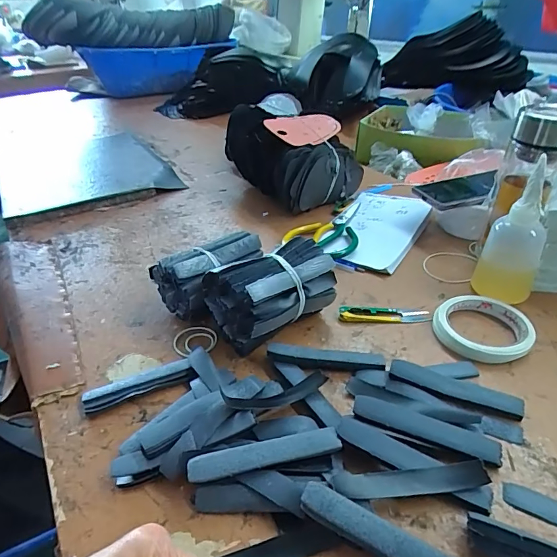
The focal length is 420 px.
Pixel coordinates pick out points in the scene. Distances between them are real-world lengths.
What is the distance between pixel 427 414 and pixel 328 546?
13.3cm

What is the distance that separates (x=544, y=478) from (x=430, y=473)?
0.092 meters

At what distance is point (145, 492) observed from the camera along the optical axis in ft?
1.047

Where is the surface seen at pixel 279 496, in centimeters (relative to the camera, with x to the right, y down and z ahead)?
(0.1, 15.7, 29.9)

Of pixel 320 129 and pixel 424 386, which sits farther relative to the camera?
pixel 320 129

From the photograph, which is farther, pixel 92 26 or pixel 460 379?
pixel 92 26

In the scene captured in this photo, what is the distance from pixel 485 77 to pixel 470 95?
58 mm

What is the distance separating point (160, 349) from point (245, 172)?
439 millimetres

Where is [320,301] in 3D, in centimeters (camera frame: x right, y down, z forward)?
(4.6, 2.6, 45.6)

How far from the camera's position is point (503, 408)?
1.208ft

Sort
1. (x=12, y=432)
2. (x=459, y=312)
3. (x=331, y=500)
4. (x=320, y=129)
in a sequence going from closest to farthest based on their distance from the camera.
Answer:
(x=331, y=500), (x=459, y=312), (x=320, y=129), (x=12, y=432)

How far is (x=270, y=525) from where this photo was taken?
29.8 centimetres

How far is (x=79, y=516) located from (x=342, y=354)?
0.847 ft

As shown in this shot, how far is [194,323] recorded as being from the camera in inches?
18.77

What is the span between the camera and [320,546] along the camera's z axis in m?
0.285

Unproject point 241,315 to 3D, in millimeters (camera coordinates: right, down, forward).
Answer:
(-37, 37, 413)

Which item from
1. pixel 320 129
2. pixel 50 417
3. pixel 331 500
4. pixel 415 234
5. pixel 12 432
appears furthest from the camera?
pixel 12 432

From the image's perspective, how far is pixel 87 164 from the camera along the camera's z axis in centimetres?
88.5

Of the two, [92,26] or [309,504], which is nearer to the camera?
[309,504]

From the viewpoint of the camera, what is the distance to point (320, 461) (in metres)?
0.321

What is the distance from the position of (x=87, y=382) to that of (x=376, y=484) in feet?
0.934

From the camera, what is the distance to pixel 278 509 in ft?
0.978

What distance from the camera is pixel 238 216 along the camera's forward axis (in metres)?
0.716
